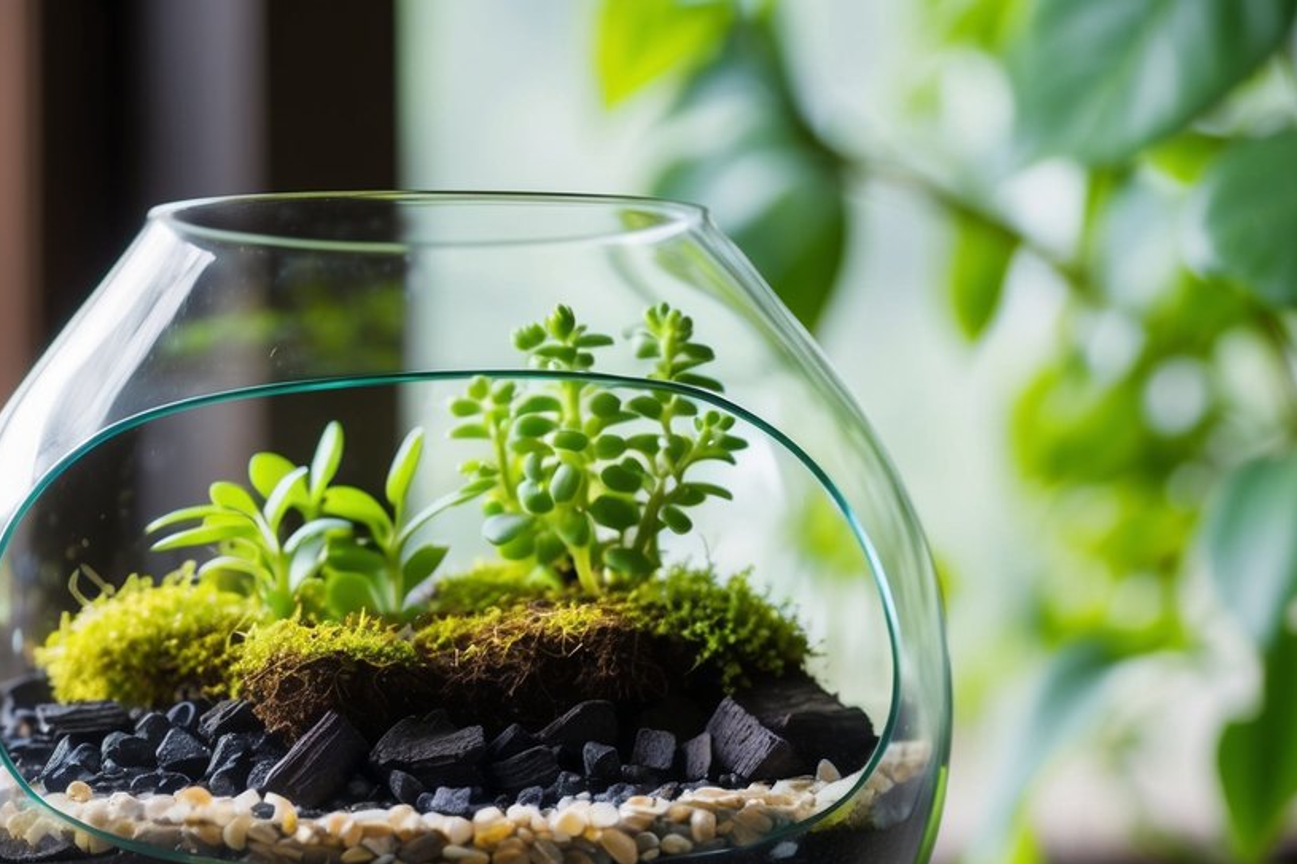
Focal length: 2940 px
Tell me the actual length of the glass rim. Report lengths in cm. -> 11.4 cm
